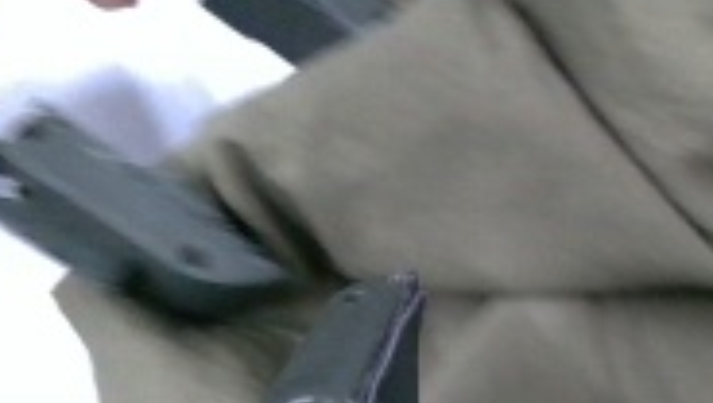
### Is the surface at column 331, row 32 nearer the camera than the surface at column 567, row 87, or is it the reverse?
the surface at column 567, row 87

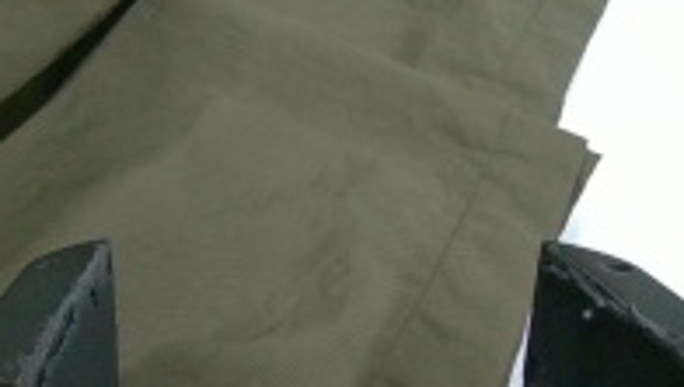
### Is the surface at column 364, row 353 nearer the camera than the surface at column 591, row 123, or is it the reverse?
the surface at column 364, row 353

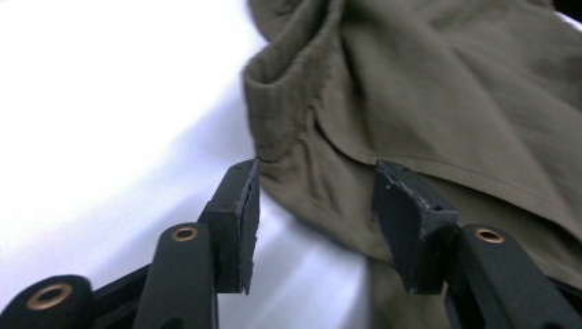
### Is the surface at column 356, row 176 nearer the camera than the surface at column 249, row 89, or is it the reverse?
the surface at column 249, row 89

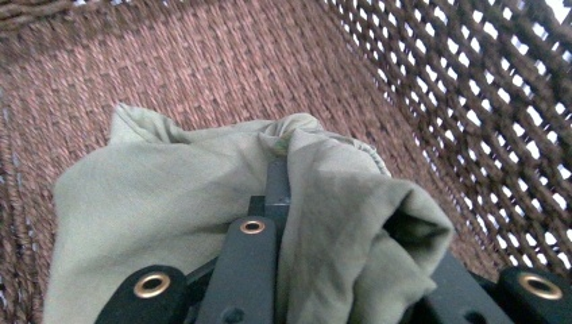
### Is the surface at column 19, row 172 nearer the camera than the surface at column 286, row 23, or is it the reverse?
the surface at column 19, row 172

